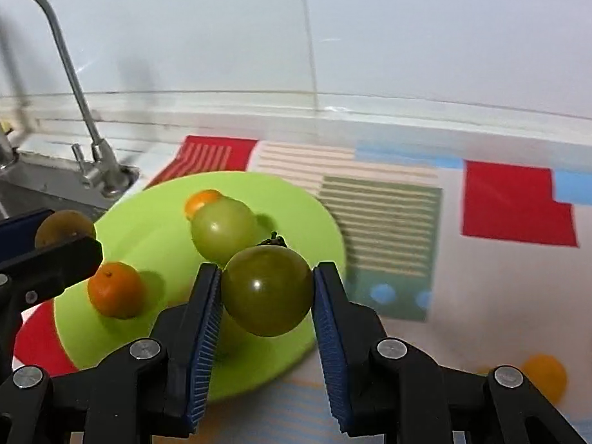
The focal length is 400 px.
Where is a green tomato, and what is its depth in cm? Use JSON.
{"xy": [266, 283], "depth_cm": 10.7}
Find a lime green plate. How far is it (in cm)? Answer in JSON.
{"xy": [144, 234], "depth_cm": 32.8}
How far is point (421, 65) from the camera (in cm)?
32.4
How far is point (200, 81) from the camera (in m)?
0.430
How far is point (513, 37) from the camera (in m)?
0.273
